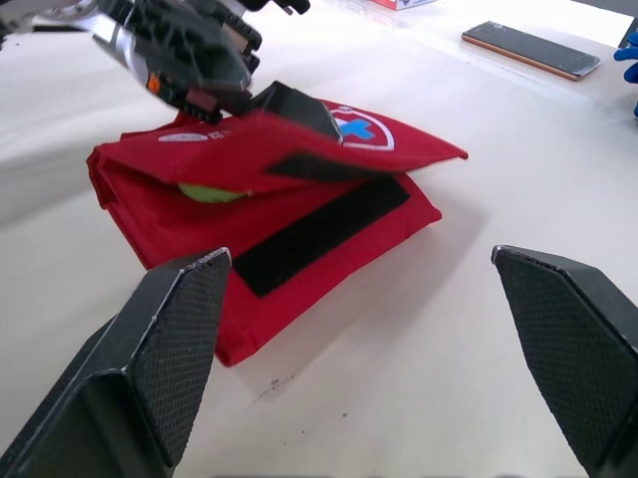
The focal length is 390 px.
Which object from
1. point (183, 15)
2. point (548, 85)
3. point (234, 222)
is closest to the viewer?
point (183, 15)

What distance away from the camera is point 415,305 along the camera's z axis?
0.22m

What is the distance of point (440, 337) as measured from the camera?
0.682 feet

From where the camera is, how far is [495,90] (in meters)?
0.40

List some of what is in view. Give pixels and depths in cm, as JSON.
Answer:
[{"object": "black strip", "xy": [319, 234], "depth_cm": 21.5}]

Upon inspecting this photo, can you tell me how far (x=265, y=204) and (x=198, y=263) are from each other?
0.431ft

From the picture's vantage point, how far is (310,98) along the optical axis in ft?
0.73

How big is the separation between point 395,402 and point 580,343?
0.425 ft

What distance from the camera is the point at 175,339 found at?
0.07m

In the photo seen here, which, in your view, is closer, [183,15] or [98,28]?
[183,15]

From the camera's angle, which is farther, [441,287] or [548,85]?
[548,85]

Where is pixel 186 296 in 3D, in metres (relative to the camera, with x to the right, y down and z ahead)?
(-0.026, 0.011, 0.075)

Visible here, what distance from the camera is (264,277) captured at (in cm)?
19.4

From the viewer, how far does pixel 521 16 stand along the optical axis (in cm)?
52.5

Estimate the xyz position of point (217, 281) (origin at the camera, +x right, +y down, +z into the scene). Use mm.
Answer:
(-25, 10, 93)

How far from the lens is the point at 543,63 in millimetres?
426

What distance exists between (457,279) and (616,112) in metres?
0.29

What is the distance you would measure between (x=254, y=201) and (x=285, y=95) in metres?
0.07
